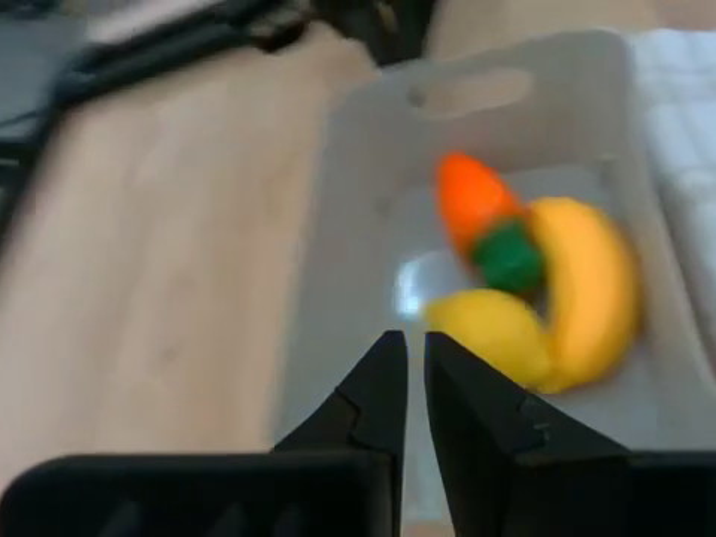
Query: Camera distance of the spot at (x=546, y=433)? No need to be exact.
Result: ~61 mm
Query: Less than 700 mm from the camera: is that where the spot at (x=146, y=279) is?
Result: yes
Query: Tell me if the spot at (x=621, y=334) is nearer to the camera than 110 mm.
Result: no
